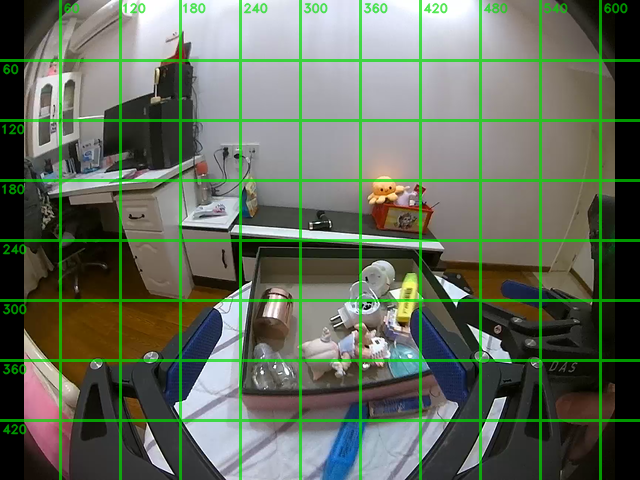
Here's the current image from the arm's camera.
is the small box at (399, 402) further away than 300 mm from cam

no

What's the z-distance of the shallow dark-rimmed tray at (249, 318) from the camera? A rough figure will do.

about 244 mm

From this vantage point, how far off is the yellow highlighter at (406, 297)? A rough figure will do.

about 305 mm

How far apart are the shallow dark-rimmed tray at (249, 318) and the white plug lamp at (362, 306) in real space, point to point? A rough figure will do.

about 141 mm

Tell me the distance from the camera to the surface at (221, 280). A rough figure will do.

about 1248 mm

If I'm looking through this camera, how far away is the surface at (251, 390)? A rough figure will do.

about 165 mm

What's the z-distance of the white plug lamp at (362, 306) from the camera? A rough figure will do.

about 281 mm

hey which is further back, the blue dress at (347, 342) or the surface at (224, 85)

the surface at (224, 85)

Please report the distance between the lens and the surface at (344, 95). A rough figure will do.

about 1077 mm

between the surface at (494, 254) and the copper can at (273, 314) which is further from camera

the surface at (494, 254)

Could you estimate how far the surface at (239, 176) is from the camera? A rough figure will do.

about 1295 mm

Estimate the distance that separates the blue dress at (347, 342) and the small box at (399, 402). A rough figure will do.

about 97 mm

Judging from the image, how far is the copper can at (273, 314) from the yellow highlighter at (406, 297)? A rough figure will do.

about 188 mm

